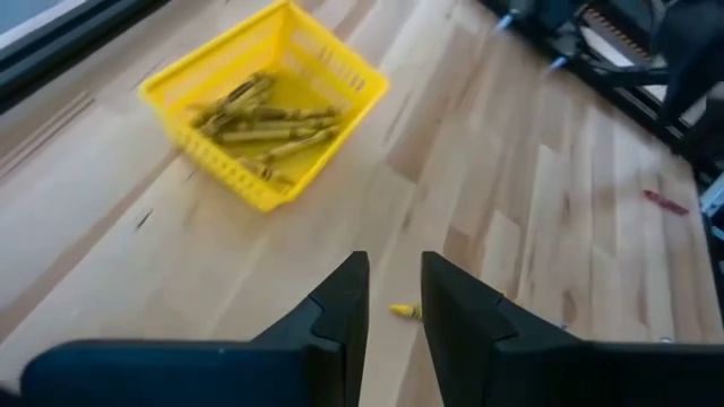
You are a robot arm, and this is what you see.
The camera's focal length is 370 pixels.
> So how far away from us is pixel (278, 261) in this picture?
26.5 cm.
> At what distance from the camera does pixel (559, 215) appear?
42.1 cm.
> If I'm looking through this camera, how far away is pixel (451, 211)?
35.4 cm.
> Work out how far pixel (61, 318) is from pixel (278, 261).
12.6 cm.
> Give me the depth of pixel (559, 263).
38.6 cm.
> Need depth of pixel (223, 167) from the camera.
23.7 cm.
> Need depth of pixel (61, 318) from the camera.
20.2 cm.
